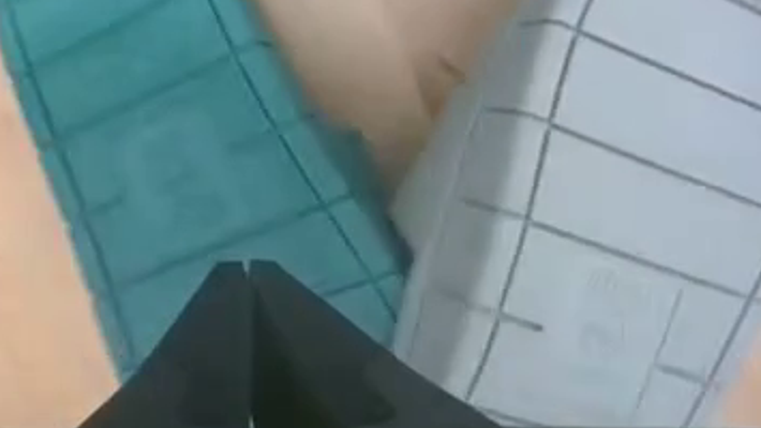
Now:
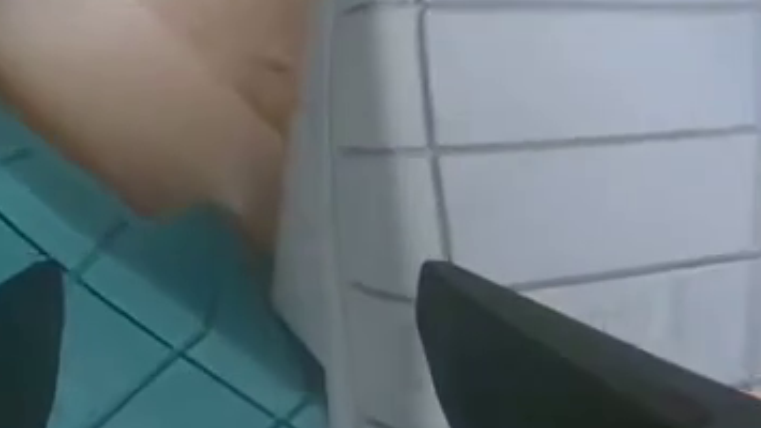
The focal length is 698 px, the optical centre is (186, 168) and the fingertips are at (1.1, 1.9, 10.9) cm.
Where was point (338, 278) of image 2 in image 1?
[452, 191]
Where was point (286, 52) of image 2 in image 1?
[460, 57]
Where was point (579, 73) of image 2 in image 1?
[679, 120]
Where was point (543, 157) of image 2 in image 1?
[621, 164]
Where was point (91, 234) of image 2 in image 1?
[297, 109]
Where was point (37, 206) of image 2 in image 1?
[272, 77]
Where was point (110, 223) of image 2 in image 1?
[307, 111]
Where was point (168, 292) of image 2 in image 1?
[333, 162]
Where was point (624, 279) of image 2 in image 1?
[644, 267]
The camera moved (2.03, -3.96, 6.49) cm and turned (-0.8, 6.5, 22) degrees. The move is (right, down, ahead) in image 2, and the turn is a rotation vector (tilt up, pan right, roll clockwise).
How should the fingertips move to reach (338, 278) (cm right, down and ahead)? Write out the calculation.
Match in image 1: (452, 191)
Lens distortion: small
Without the rotation = (452, 191) rotated by (0.8, -6.5, -22) degrees = (355, 98)
Disparity in y = 98 - 278 = -180 px
Pixels from centre = 98 - 168 = -70 px
Depth = (focal length * move down - pixels from centre * move ahead) / disparity = (698 * (-3.96) - (-70) * 6.49) / (-180) = (-2764.08 - (-454.3)) / (-180) = -2309.78 / (-180) = 12.8 cm
Right of the camera = (x - centre x) * depth / focal length = (338 - 186) * 12.8 / 698 = 2.8 cm
Down from the camera = (y - centre y) * depth / focal length = (278 - 168) * 12.8 / 698 = 2.0 cm
From the fingertips = (right, down, depth) - fingertips = (2.8, 2.0, 12.8) - (1.1, 1.9, 10.9) = (1.7, 0.1, 1.9) cm
Between the fingers? no
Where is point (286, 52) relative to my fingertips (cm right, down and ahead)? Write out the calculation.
Match in image 1: (460, 57)
Lens distortion: small
Without the rotation = (460, 57) rotated by (0.8, -6.5, -22) degrees = (314, -26)
Disparity in y = -26 - 52 = -78 px
Pixels from centre = -26 - 168 = -194 px
Depth = (focal length * move down - pixels from centre * move ahead) / disparity = (698 * (-3.96) - (-194) * 6.49) / (-78) = (-2764.08 - (-1259.06)) / (-78) = -1505.02 / (-78) = 19.3 cm
Right of the camera = (x - centre x) * depth / focal length = (286 - 186) * 19.3 / 698 = 2.8 cm
Down from the camera = (y - centre y) * depth / focal length = (52 - 168) * 19.3 / 698 = -3.2 cm
From the fingertips = (right, down, depth) - fingertips = (2.8, -3.2, 19.3) - (1.1, 1.9, 10.9) = (1.7, -5.1, 8.4) cm
Between the fingers? no
